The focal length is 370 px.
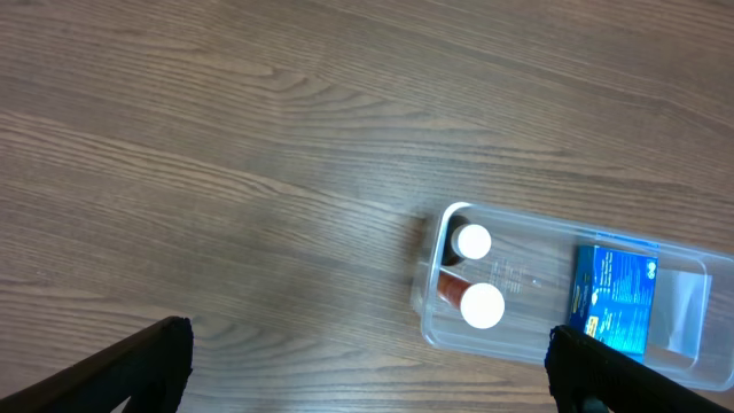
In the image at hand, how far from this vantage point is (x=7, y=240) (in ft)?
1.228

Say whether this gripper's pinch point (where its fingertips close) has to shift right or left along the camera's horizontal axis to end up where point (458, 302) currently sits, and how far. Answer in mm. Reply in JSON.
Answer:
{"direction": "right", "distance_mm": 73}

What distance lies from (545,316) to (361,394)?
0.234 m

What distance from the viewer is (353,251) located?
0.418 meters

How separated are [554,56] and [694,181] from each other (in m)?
0.247

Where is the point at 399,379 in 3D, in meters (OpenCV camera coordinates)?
(0.035, 0.192, 0.416)

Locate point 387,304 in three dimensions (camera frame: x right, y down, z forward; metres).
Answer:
(0.020, 0.109, 0.419)

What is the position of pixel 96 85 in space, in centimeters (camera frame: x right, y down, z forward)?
(-29.1, -13.0, 39.4)

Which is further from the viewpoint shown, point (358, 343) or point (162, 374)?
point (358, 343)

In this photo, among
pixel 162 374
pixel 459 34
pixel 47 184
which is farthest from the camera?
pixel 459 34

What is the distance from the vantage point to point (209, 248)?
0.398 metres

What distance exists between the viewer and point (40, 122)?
38.5 centimetres

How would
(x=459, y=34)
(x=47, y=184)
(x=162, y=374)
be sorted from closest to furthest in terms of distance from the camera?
1. (x=162, y=374)
2. (x=47, y=184)
3. (x=459, y=34)

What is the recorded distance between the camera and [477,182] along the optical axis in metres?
0.442

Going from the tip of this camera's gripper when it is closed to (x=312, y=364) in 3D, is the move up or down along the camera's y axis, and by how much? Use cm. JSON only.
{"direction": "down", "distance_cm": 13.7}

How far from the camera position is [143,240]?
0.390 meters

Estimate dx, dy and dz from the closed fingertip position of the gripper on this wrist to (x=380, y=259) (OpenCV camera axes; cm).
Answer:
(1.4, 2.5, 32.6)

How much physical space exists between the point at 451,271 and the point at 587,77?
11.96 inches

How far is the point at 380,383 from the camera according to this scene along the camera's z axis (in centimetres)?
41.2

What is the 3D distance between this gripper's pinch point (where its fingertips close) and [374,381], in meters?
0.355

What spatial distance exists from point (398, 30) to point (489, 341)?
0.381m

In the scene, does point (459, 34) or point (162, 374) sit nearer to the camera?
point (162, 374)

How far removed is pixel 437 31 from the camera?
447 millimetres

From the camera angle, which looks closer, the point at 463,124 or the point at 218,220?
the point at 218,220

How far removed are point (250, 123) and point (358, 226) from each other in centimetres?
16.5

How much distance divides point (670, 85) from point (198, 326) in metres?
0.649

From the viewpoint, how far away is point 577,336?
0.084 metres
